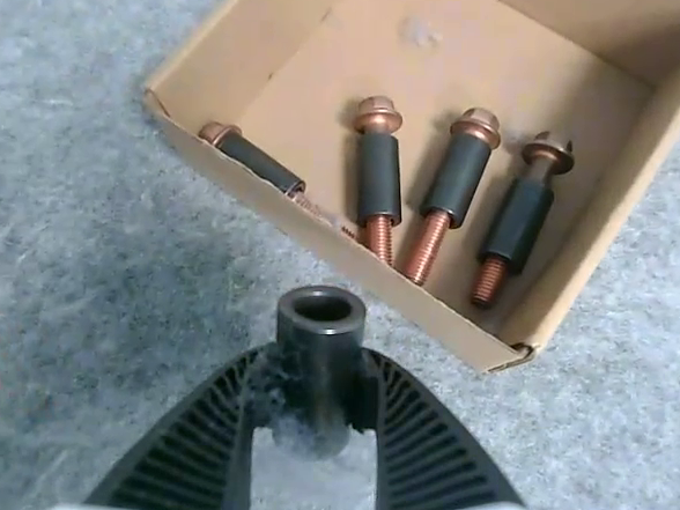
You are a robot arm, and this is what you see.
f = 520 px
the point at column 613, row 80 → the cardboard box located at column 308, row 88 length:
13.5 cm.
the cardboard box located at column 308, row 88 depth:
23.1 cm.
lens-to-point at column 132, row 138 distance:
22.6 cm.
